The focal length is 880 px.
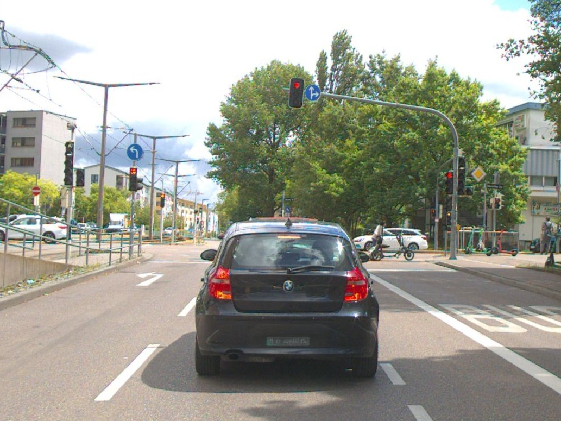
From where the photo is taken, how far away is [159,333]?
36.8 ft

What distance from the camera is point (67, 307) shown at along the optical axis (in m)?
14.0

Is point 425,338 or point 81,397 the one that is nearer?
point 81,397

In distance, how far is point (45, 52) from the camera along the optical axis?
107ft

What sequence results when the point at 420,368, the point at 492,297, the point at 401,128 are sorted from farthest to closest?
1. the point at 401,128
2. the point at 492,297
3. the point at 420,368

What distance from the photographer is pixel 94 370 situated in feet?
27.7

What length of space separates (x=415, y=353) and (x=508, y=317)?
172 inches

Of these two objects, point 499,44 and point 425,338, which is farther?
point 499,44

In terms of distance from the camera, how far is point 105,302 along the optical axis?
48.6 ft

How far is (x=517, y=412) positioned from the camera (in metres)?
6.88

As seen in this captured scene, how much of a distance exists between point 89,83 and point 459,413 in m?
51.7

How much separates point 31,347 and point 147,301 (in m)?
5.48

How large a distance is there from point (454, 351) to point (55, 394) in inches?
182

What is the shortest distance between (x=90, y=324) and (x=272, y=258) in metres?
3.78

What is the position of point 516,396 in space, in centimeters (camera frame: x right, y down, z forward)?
(202, 151, 745)

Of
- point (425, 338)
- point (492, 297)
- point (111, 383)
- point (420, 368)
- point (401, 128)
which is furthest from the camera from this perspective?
point (401, 128)

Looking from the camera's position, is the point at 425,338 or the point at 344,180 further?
the point at 344,180

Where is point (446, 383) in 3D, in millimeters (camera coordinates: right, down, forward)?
(1503, 1496, 7893)

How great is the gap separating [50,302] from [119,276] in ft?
21.3

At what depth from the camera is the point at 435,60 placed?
244ft

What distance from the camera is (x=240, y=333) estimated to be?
7.76 metres

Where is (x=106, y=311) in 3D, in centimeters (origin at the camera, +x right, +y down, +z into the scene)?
(-265, 147, 1347)

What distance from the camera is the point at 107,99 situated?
5589 centimetres
